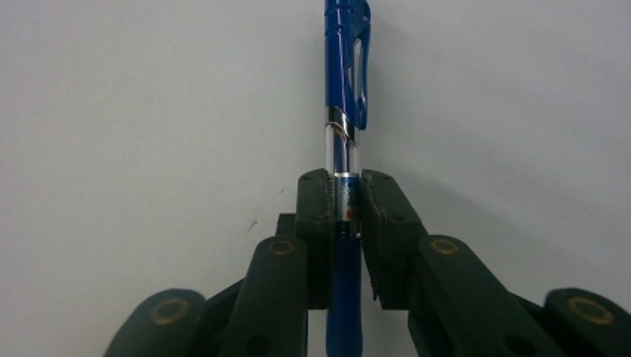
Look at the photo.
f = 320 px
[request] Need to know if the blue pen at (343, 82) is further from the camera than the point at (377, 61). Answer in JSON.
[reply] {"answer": false}
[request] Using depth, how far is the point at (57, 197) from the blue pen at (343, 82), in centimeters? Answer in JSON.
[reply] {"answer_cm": 14.6}
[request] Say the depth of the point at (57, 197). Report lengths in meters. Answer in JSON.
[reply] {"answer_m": 0.150}
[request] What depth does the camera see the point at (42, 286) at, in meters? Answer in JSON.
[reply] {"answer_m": 0.146}
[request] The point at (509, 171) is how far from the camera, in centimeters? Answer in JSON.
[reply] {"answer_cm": 12.0}
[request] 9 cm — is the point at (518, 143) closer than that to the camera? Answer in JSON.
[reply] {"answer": false}
